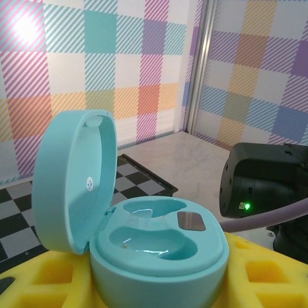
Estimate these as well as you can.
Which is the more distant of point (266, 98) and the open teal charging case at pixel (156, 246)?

point (266, 98)

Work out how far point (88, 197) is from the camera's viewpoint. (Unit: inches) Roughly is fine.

3 in

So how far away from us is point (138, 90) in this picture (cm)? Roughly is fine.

74 cm

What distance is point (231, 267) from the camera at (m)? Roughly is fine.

0.06 m

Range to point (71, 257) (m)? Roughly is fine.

0.07 m

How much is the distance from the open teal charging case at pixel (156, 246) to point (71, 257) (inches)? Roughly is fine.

1 in

